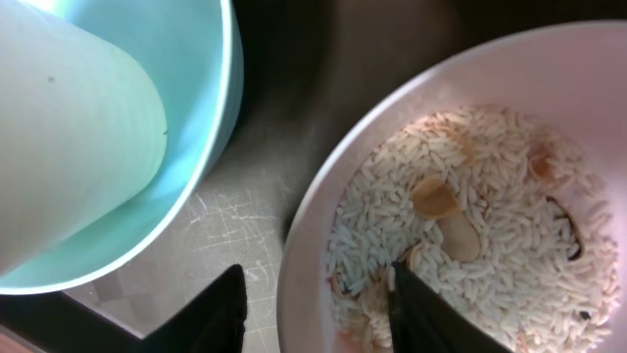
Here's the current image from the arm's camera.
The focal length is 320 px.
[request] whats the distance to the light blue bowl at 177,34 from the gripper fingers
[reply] From the fingertips, the distance to the light blue bowl at 177,34 comes to 9.5 centimeters.
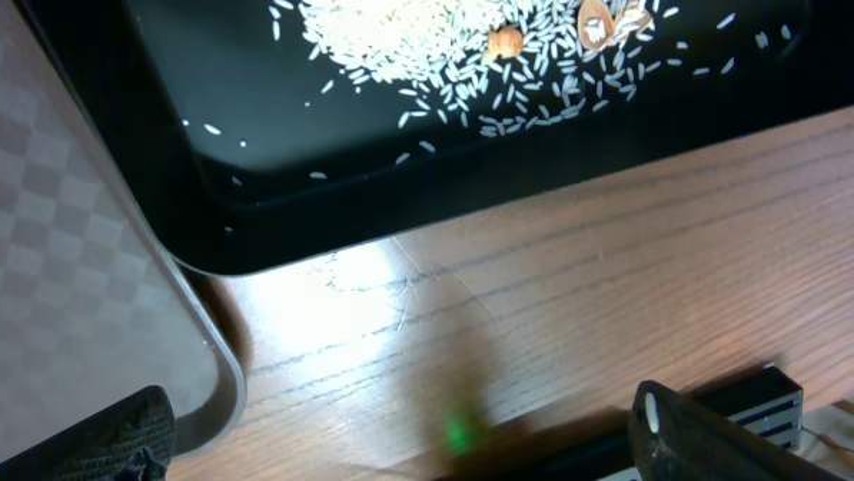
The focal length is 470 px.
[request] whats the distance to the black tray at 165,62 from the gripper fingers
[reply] From the fingertips, the distance to the black tray at 165,62 comes to 14.7 centimeters.
